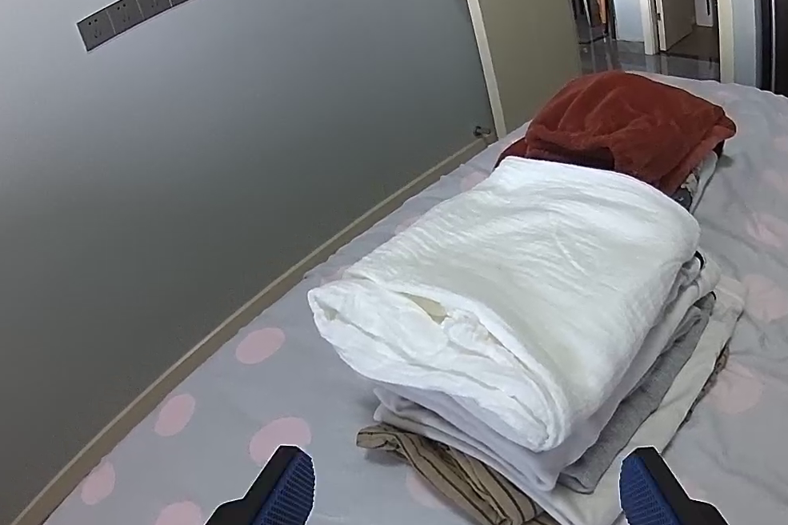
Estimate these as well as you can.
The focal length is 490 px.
Input: Is the width of the folded white garment at pixel (x=513, y=290) greater than 50 cm? Answer yes or no.
Output: no
Input: Look at the striped brown garment at pixel (x=466, y=483): is the rust-red fleece to its left or its right in the photo?
Output: right
Input: camera-relative depth of the rust-red fleece versus the folded white garment at pixel (x=513, y=290): farther or closer?
Output: farther
Input: The location of the striped brown garment at pixel (x=466, y=483): how do I move the folded white garment at pixel (x=513, y=290) there, using the camera's left/right, up/down and forward/back? [cm] A rough figure will do. Positive means right and down and forward.
Output: [-3, 15, 3]
Input: Which vertical direction in the frame gets the rust-red fleece over to the striped brown garment at pixel (x=466, y=483)?
Output: down
